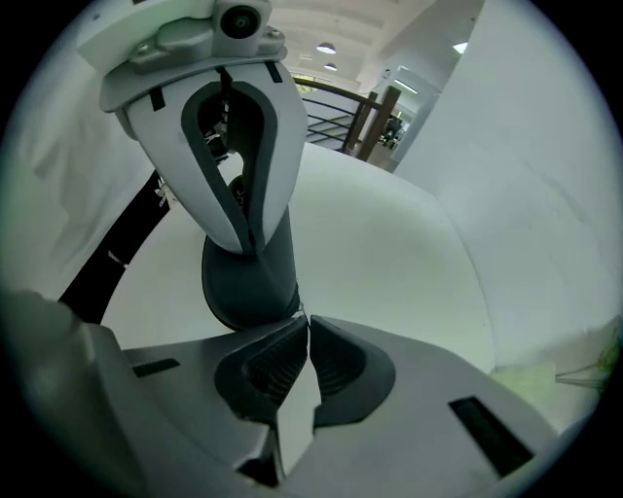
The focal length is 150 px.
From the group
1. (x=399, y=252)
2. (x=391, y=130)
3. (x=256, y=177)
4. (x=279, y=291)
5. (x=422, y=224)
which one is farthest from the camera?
(x=391, y=130)

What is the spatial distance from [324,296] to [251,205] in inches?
4.40

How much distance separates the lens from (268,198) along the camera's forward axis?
2.83 inches

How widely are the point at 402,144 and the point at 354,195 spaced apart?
4.440 meters

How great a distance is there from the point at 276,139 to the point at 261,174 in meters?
0.020

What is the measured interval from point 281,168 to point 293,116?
3.2 cm

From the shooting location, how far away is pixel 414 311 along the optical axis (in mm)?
153

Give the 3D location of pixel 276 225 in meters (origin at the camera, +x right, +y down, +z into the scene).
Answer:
(-0.019, -0.011, 0.080)

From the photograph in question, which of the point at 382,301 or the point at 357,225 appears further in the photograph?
the point at 357,225

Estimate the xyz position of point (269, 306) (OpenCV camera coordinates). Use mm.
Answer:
(-27, 39, 88)

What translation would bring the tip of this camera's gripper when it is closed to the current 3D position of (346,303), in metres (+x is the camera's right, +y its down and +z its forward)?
(0.042, 0.007, 0.037)

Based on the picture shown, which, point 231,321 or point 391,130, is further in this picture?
point 391,130

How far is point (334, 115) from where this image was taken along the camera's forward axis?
1756 millimetres

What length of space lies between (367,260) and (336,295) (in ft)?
0.221

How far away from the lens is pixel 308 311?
13.1cm

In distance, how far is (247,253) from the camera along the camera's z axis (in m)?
0.079

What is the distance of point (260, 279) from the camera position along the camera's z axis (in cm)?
8.4

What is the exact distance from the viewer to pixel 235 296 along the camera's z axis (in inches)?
3.13

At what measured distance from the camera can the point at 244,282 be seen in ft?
0.267

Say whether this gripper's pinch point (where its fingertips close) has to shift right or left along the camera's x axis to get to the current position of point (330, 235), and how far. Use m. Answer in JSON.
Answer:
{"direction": "right", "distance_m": 0.032}

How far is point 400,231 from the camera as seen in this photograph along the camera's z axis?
0.238m

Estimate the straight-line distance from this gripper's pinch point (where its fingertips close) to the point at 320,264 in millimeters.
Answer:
68

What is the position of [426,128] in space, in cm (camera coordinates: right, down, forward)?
(56.5, -57.4, 49.3)

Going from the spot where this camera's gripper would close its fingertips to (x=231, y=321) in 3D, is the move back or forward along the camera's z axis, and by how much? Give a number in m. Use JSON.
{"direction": "back", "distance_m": 0.026}

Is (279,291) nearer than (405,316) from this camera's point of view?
Yes

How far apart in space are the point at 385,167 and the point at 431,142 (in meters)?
3.034

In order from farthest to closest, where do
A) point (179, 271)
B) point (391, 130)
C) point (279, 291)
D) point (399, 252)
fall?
point (391, 130) > point (399, 252) > point (179, 271) > point (279, 291)
